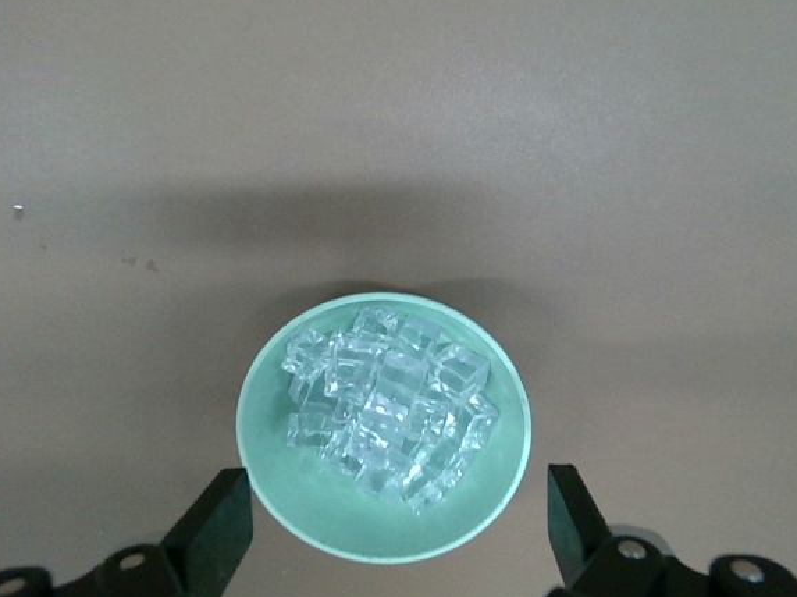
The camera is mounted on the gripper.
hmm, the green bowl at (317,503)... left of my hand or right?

Left

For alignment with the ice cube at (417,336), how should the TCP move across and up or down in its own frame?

Right by 0.4 cm and up by 2.2 cm

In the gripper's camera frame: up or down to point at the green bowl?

Down

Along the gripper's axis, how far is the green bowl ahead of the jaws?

Approximately 10.8 cm

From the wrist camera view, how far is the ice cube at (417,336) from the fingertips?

Approximately 10.6 cm

